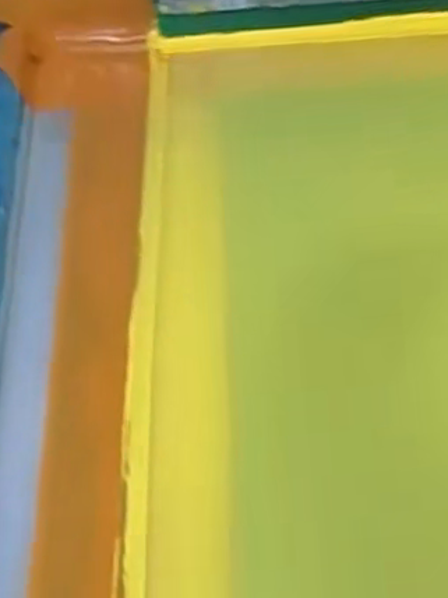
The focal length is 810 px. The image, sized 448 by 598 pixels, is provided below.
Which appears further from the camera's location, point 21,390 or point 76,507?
point 21,390

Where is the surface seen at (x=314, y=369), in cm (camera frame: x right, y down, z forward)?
(6.6, 5.1, 57.4)

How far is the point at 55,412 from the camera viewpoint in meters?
0.582

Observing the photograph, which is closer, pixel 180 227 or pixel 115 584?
pixel 115 584

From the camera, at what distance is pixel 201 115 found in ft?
2.323

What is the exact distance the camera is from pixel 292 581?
1.703 ft

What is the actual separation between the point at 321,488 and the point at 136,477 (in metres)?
0.126

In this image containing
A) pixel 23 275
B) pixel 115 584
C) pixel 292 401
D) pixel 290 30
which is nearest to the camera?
pixel 115 584

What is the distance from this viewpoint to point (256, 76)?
27.94 inches

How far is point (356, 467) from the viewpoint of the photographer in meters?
0.541

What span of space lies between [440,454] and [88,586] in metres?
0.243

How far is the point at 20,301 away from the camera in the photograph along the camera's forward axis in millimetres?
645

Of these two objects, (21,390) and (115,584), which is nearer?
(115,584)

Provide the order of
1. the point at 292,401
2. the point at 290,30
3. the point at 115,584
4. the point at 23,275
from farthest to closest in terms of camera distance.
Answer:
1. the point at 290,30
2. the point at 23,275
3. the point at 292,401
4. the point at 115,584

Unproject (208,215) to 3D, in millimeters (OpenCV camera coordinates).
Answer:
(-11, -67, 661)

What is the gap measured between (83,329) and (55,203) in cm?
14.4

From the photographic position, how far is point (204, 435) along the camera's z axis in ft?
1.858

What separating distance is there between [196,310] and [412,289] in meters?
0.164

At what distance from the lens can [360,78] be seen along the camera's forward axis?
682mm

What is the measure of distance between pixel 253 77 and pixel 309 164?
0.109 metres

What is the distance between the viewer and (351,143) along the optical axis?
2.137 ft

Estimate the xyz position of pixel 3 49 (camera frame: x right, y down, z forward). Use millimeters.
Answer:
(-197, -225, 767)

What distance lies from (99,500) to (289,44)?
0.420 m
